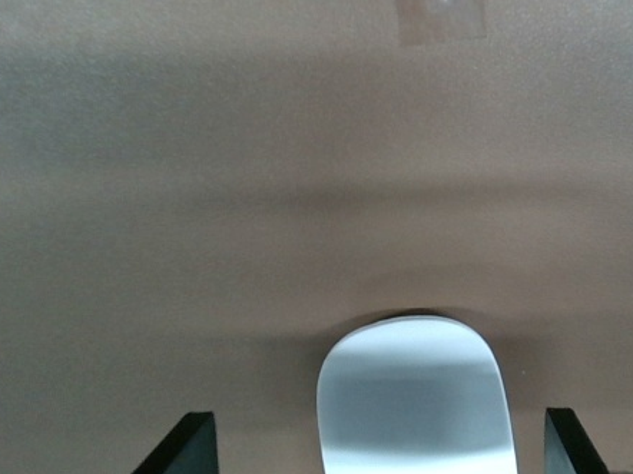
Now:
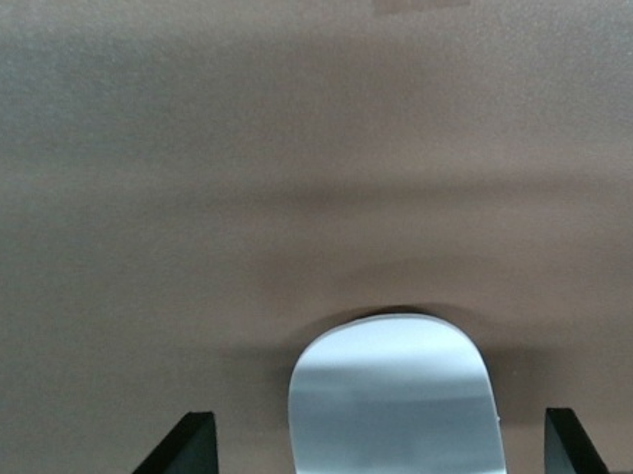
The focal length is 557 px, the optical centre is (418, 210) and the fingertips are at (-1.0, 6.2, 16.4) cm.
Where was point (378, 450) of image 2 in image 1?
[399, 440]
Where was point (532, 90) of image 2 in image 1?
[541, 114]
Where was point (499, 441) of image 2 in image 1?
[509, 433]
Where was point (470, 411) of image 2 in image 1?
[483, 406]
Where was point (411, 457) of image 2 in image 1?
[429, 446]
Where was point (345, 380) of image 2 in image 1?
[369, 376]
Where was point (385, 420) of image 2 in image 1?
[405, 413]
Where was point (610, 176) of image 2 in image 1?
[612, 192]
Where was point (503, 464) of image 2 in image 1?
[512, 454]
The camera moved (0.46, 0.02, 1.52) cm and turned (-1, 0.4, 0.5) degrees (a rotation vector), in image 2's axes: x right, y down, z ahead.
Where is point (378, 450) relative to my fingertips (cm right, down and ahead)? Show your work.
In image 1: (399, 440)
Lens distortion: small
With the camera's turn undone = (399, 440) rotated by (1, -0.4, -0.5) degrees = (397, 429)
Disparity in y = 429 - 450 = -21 px
Pixels from centre = 429 - 210 = 219 px
Depth = (focal length × move down - pixels from centre × move ahead) / disparity = (557 × 0.02 - 219 × 1.52) / (-21) = (11.14 - 332.88) / (-21) = -321.74 / (-21) = 15.3 cm
Right of the camera = (x - centre x) × depth / focal length = (378 - 418) × 15.3 / 557 = -1.1 cm
Down from the camera = (y - centre y) × depth / focal length = (450 - 210) × 15.3 / 557 = 6.6 cm
Offset = (right, down, depth) - fingertips = (-1.1, 6.6, 15.3) - (-1.0, 6.2, 16.4) = (-0.1, 0.4, -1.1) cm
Would the fingertips close on that exact spot? yes
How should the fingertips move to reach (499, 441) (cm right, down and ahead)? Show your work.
In image 1: (509, 433)
Lens distortion: small
With the camera's turn undone = (509, 433) rotated by (1, -0.4, -0.5) degrees = (506, 421)
Disparity in y = 421 - 441 = -20 px
Pixels from centre = 421 - 210 = 211 px
Depth = (focal length × move down - pixels from centre × move ahead) / disparity = (557 × 0.02 - 211 × 1.52) / (-20) = (11.14 - 320.72) / (-20) = -309.58 / (-20) = 15.5 cm
Right of the camera = (x - centre x) × depth / focal length = (499 - 418) × 15.5 / 557 = 2.3 cm
Down from the camera = (y - centre y) × depth / focal length = (441 - 210) × 15.5 / 557 = 6.4 cm
Offset = (right, down, depth) - fingertips = (2.3, 6.4, 15.5) - (-1.0, 6.2, 16.4) = (3.3, 0.2, -0.9) cm
Would the fingertips close on that exact spot? maybe
